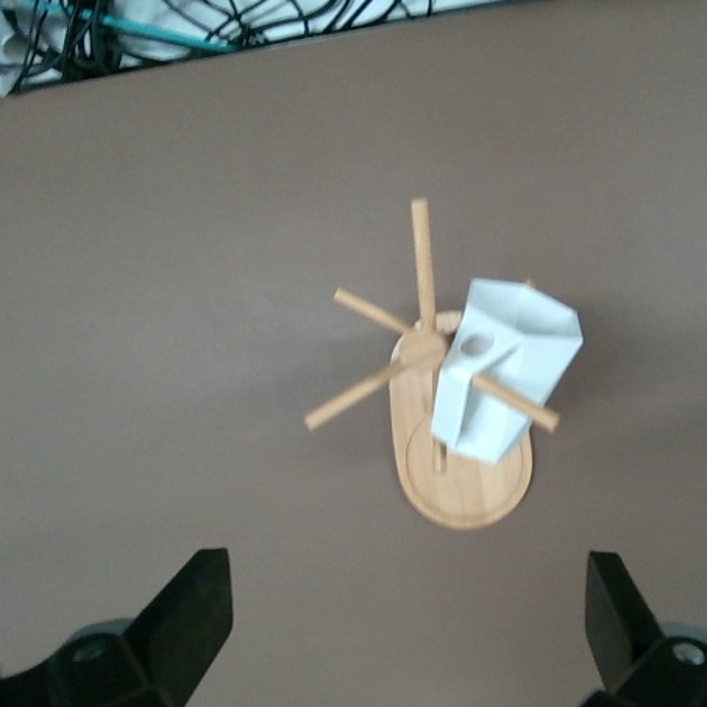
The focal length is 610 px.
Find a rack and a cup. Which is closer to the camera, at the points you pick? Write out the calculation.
Rack: pixel (470, 490), depth ≈ 61.6 cm
Cup: pixel (508, 372), depth ≈ 37.1 cm
Depths: 37.1 < 61.6
Closer: cup
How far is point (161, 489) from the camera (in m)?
0.646
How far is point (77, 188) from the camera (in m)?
0.641
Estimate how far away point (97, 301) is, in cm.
64.4
